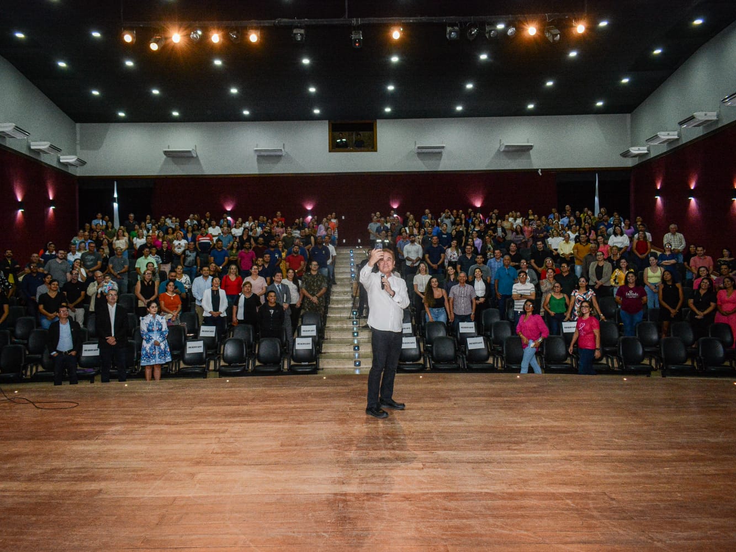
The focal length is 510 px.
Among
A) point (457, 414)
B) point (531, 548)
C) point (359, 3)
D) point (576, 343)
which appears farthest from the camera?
point (359, 3)

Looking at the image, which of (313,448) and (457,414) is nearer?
(313,448)

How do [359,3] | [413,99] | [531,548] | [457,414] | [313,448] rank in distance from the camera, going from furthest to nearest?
[413,99]
[359,3]
[457,414]
[313,448]
[531,548]

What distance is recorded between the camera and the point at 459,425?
401 centimetres

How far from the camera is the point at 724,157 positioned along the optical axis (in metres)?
12.1

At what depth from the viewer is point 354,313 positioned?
10039 mm

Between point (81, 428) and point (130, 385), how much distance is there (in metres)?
1.59

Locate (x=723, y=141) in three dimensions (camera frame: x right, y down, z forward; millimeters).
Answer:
(8428, -3200, 12073)

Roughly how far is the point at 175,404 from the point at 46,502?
1848mm

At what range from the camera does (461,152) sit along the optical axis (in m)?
17.9

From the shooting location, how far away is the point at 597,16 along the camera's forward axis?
1064cm

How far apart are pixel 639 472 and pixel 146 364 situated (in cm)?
598

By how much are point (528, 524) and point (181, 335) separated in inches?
251

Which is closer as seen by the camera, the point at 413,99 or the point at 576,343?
the point at 576,343

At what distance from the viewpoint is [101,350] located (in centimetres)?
690

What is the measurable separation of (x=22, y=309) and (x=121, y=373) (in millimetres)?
3492

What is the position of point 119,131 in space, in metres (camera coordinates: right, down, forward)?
(-8.56, -4.97, 17.55)

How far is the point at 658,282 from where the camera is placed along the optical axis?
9.21 m

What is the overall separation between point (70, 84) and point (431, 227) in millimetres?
10828

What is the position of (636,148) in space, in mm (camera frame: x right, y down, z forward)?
(8307, -3957, 15769)

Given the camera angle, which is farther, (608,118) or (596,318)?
(608,118)

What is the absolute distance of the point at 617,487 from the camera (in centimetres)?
298

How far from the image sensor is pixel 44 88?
579 inches
